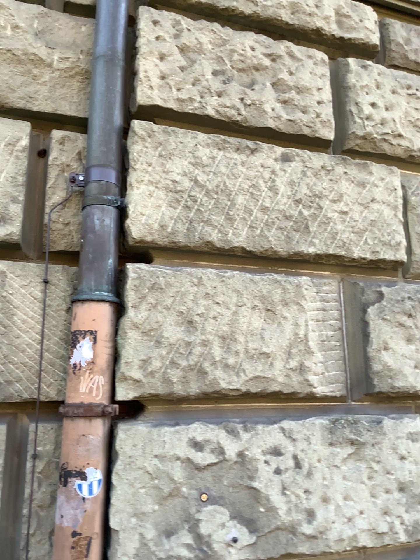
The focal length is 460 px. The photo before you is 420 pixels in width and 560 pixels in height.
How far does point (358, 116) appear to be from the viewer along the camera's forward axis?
200 cm

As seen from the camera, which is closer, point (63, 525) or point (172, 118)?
point (63, 525)

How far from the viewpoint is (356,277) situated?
191 centimetres

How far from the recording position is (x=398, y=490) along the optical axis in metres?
1.63

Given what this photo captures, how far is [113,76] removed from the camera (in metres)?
1.63

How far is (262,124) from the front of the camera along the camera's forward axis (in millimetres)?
1821

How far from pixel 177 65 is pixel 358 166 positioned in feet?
2.76

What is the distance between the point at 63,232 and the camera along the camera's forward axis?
1582 millimetres

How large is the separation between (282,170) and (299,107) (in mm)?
319

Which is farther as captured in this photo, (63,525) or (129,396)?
(129,396)

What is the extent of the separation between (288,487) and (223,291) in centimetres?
68

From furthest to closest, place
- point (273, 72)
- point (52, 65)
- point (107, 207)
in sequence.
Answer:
point (273, 72) → point (52, 65) → point (107, 207)

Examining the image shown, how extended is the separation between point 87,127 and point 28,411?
100 cm

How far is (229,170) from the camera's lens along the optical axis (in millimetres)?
1704

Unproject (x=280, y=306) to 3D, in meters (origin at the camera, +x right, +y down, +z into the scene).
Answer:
(0.25, 0.11, 1.65)

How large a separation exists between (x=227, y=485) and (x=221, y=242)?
2.62 feet

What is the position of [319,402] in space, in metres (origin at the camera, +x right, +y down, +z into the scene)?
(0.41, 0.47, 1.70)

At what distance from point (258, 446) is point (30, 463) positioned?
0.71 m

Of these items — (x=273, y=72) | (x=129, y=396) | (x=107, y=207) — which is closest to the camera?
(x=129, y=396)

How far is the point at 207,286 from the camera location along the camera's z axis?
157cm

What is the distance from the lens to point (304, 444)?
1.57m

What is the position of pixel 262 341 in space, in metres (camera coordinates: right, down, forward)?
(0.18, 0.23, 1.60)

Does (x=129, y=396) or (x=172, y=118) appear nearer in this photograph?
(x=129, y=396)
